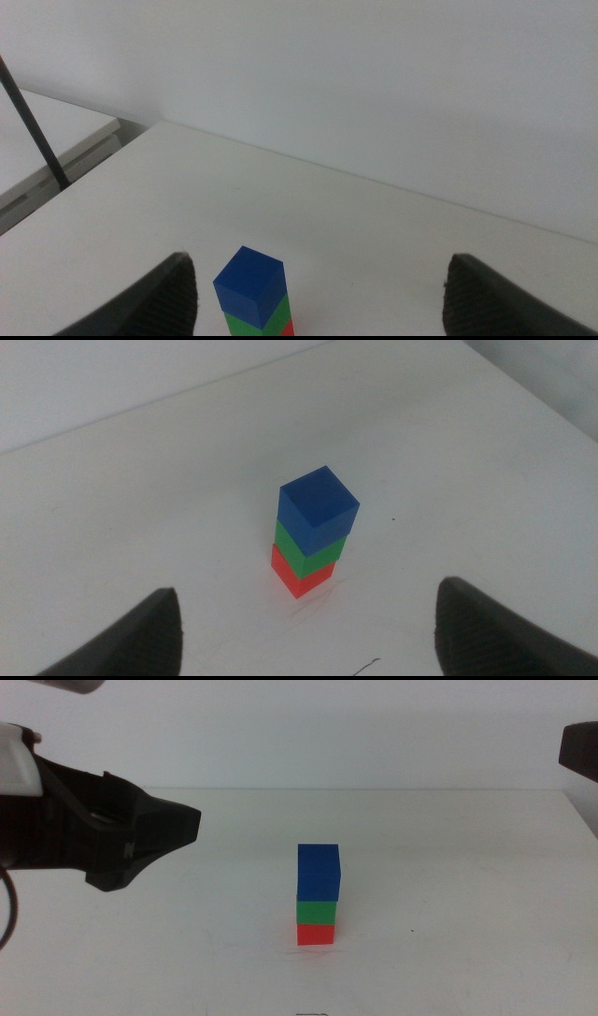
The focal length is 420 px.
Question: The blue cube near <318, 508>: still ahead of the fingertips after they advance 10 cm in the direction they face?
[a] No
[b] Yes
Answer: b

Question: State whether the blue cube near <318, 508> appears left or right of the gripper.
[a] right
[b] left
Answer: a

